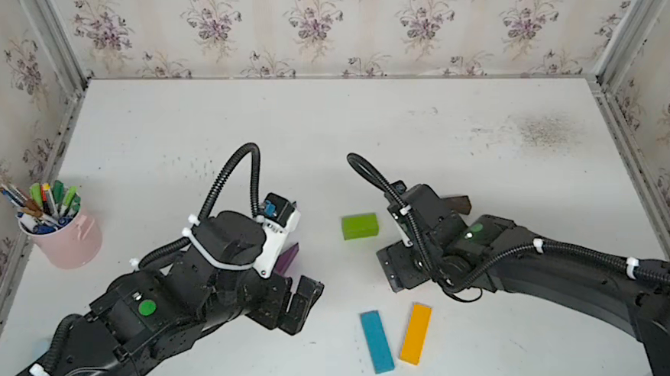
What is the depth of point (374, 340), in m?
0.858
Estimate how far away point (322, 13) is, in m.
1.150
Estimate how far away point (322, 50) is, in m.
1.216
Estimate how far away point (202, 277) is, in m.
0.537
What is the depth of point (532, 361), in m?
0.849
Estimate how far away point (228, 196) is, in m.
0.554
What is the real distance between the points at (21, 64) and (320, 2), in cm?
58.7
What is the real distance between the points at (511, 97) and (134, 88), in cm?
82.8
